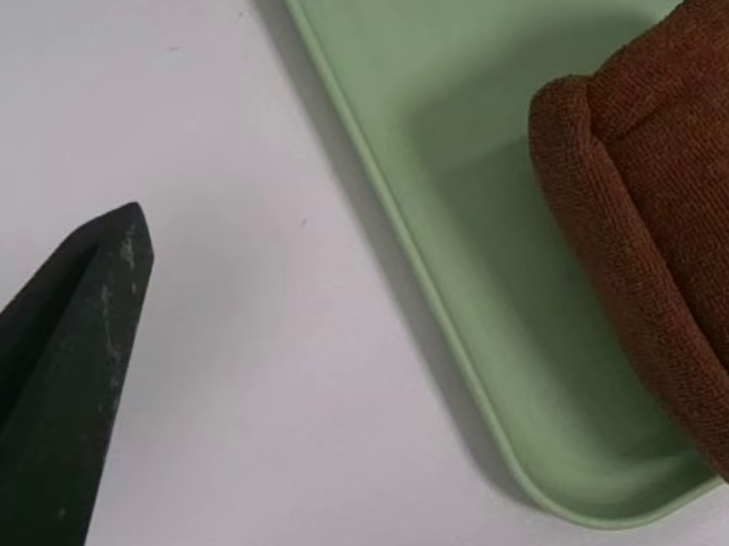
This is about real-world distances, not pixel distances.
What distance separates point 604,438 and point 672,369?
0.051m

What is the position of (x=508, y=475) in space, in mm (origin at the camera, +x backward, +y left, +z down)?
(-266, -42, 59)

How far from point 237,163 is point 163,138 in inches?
0.86

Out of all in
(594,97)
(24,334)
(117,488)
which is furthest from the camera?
(117,488)

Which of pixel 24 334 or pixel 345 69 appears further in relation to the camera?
pixel 345 69

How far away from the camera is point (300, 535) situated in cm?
26.0

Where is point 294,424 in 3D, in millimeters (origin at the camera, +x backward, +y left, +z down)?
(-262, 19, 43)

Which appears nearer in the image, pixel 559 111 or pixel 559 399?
pixel 559 111

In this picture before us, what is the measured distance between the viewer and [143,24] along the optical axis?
266 mm

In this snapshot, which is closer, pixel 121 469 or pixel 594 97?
pixel 594 97

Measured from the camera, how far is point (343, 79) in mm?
267

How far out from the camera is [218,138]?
10.44 inches

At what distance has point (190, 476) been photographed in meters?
0.259

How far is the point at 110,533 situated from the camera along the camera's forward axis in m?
0.256

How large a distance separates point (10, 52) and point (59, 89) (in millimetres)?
17

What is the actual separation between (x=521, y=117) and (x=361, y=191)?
52 millimetres

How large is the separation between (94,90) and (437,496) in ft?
0.494

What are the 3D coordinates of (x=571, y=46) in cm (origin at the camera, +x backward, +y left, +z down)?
(-27.3, -6.3, -6.8)

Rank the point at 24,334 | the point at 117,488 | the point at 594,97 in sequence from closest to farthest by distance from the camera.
the point at 24,334 → the point at 594,97 → the point at 117,488

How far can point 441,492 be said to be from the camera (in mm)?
264

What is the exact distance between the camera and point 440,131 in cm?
26.8

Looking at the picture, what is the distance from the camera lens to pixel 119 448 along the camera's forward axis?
258 millimetres

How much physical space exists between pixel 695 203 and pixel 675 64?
0.033 metres
